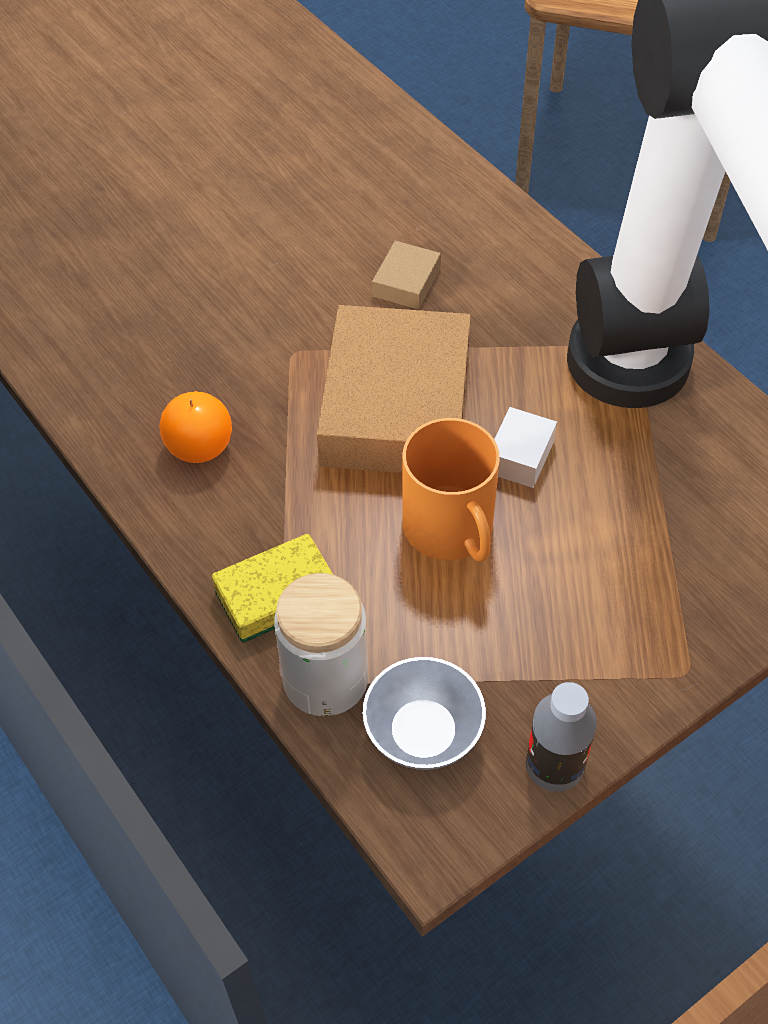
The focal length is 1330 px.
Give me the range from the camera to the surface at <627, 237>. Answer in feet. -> 4.2 ft.
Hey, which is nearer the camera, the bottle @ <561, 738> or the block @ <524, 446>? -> The bottle.
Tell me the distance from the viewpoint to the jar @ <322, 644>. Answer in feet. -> 3.7 ft.
